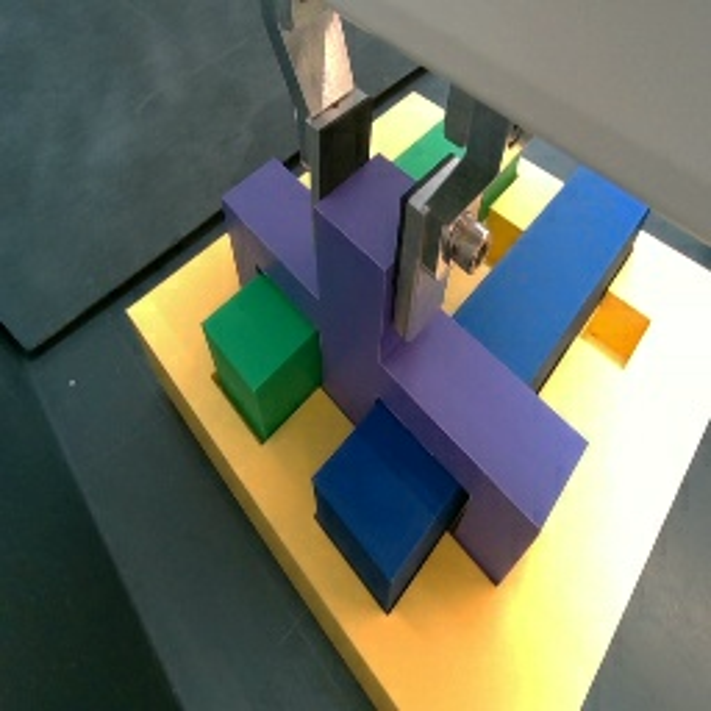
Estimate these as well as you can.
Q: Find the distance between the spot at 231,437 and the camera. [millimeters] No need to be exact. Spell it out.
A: One hundred ninety millimetres.
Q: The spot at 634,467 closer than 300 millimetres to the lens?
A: Yes.
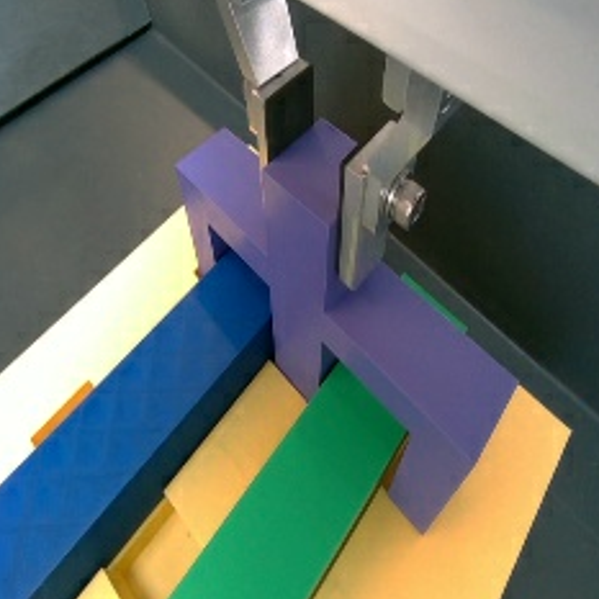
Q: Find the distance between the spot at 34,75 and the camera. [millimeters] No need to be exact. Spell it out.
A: Three hundred seventy-one millimetres.
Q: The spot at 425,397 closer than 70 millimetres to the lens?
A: No.
